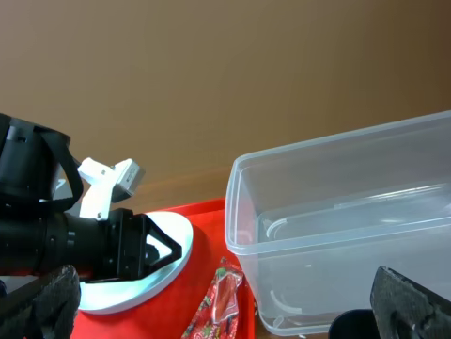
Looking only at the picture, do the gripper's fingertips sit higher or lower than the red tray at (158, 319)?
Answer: higher
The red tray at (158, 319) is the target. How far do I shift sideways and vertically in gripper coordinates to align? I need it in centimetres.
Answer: 7.3 centimetres to the left, 20.9 centimetres down
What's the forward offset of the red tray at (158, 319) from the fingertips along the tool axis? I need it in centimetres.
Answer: 15.5 centimetres
